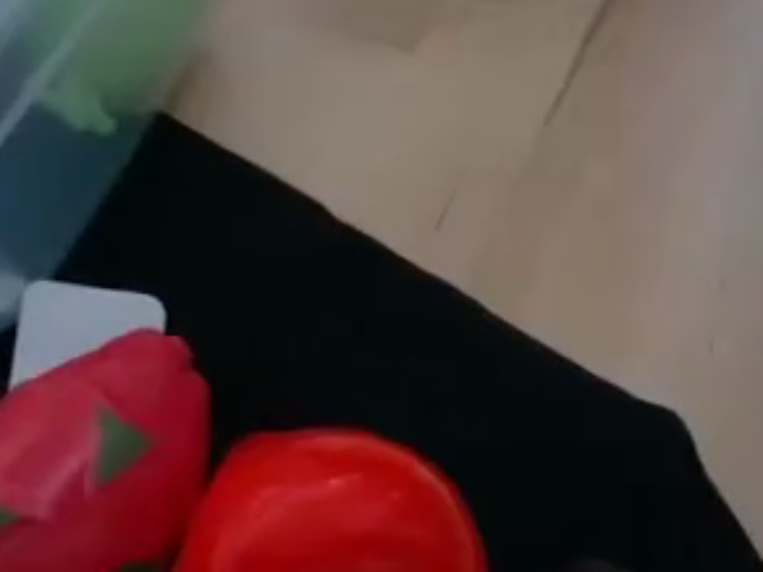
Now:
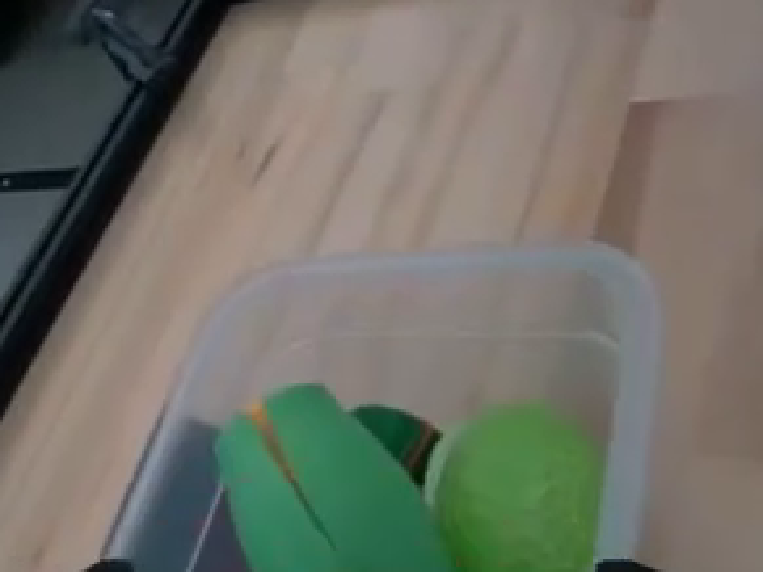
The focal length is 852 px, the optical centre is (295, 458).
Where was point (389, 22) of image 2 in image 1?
out of view
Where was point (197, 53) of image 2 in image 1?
out of view
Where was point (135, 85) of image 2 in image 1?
out of view
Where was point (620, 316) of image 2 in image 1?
out of view
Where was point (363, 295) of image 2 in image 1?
out of view
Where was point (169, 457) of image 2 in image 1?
out of view
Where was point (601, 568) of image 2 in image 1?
on the gripper
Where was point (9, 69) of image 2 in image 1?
out of view
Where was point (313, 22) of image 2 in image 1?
out of view
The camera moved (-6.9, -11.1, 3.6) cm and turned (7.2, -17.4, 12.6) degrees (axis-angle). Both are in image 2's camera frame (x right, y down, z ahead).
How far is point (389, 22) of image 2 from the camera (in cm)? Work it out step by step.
Match in image 1: out of view, so can't triangulate
Depth ≈ 43.6 cm
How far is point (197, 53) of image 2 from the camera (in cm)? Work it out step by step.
Match in image 1: out of view, so can't triangulate
Depth ≈ 49.1 cm
